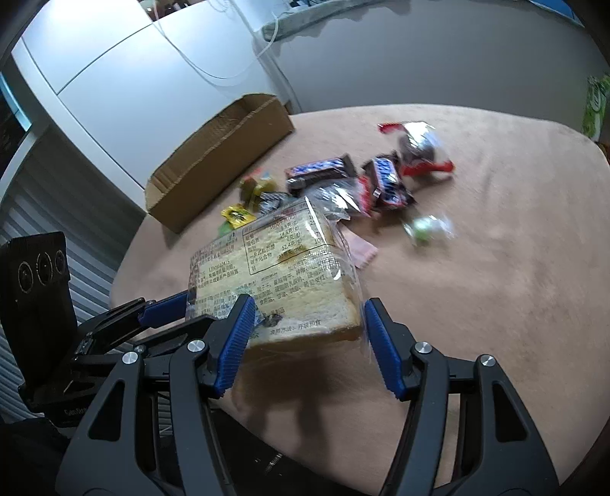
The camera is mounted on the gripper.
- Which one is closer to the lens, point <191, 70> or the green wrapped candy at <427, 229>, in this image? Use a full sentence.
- Weighing point <191, 70> against the green wrapped candy at <427, 229> for camera distance, the nearer is the green wrapped candy at <427, 229>.
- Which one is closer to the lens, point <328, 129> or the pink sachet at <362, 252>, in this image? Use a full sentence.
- Weighing point <328, 129> against the pink sachet at <362, 252> for camera distance, the nearer is the pink sachet at <362, 252>.
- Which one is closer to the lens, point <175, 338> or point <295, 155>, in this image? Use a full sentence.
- Weighing point <175, 338> against point <295, 155> for camera distance, the nearer is point <175, 338>.
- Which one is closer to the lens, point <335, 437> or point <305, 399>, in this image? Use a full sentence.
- Weighing point <335, 437> against point <305, 399> for camera distance, the nearer is point <335, 437>.
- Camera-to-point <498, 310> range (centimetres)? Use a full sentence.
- From the lens, point <498, 310> is about 11.4 cm away.
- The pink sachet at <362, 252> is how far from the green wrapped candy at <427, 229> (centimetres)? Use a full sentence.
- Between the green wrapped candy at <427, 229> and the pink sachet at <362, 252>, the distance is 5.5 cm.
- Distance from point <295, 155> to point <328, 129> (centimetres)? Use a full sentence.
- Going straight from point <328, 129> to point <295, 155> covers 6.4 cm.
